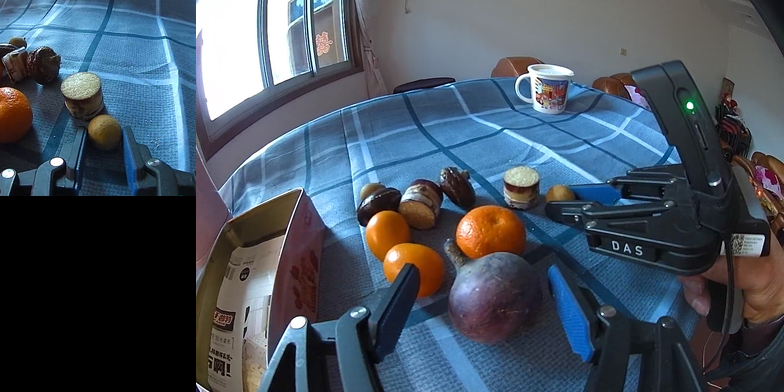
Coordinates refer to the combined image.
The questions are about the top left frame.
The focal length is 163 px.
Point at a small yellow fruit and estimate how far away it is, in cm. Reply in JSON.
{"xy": [104, 135], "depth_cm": 10.7}
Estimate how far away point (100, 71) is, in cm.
18.1
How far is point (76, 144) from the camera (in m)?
0.094
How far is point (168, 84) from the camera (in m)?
0.163
